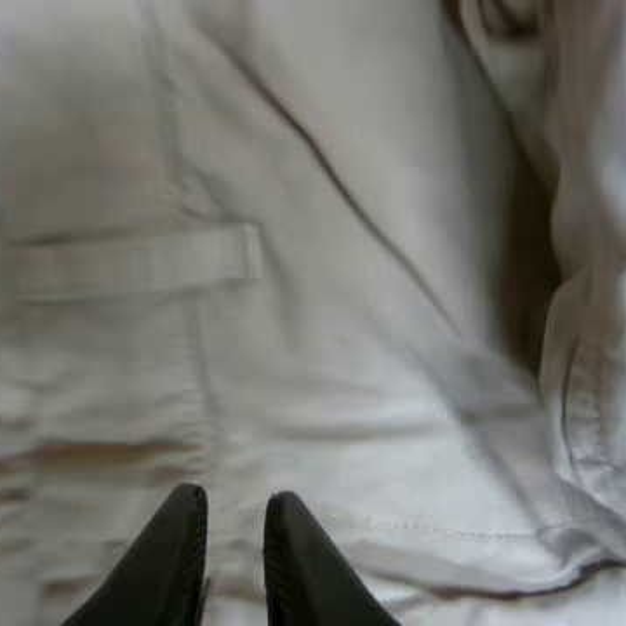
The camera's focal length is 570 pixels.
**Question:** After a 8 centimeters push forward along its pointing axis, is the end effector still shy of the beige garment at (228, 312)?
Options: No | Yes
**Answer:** No

